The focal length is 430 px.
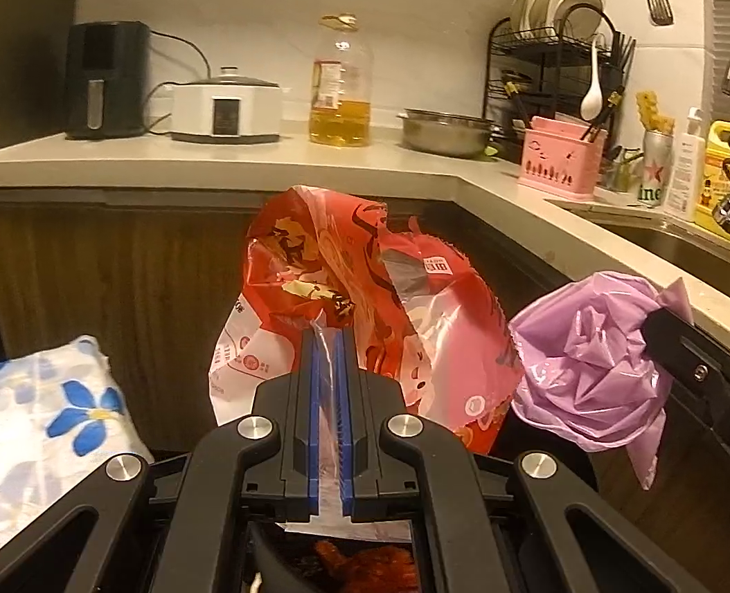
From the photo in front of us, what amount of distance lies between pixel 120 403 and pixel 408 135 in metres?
0.974

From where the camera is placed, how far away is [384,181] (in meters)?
0.711

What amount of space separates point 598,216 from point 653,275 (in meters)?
0.406

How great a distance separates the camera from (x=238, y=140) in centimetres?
85.1

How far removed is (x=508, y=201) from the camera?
0.563 m

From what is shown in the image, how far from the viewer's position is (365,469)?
75 millimetres

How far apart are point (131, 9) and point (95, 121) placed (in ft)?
1.427

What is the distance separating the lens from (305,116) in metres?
1.129

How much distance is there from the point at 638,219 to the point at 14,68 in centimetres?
138.8

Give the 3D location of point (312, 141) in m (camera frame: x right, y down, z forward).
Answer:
(-0.127, -0.383, 1.006)

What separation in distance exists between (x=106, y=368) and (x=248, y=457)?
1.339ft

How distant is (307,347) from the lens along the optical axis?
0.115 m

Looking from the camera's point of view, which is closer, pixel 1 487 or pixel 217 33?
pixel 1 487

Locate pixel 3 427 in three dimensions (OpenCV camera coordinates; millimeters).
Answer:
(-313, 132, 267)

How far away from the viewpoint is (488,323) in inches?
5.67

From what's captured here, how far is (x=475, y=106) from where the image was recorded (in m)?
1.237

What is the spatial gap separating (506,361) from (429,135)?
1006mm

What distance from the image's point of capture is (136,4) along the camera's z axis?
0.875 meters

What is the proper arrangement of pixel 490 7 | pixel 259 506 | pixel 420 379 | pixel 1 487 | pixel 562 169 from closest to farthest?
pixel 259 506 → pixel 420 379 → pixel 1 487 → pixel 562 169 → pixel 490 7

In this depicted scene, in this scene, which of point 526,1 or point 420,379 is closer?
point 420,379

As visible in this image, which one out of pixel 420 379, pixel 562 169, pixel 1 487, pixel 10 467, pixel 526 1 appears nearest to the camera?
pixel 420 379

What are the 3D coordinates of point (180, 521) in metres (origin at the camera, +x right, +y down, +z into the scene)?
(-0.027, 0.036, 0.056)

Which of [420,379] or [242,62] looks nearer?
[420,379]
